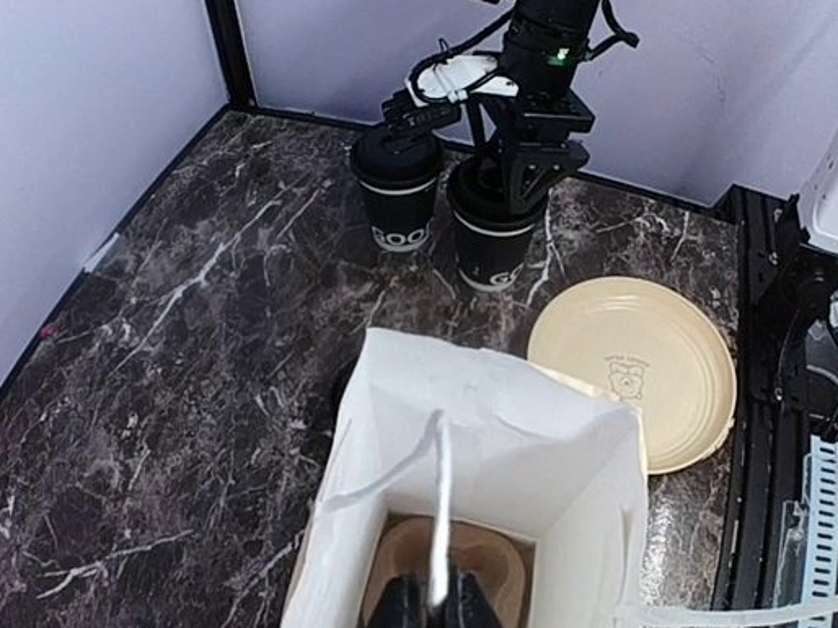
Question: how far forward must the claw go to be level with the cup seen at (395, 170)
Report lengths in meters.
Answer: Approximately 0.426 meters.

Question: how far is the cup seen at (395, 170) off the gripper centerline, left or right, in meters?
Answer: 0.027 meters to the left.

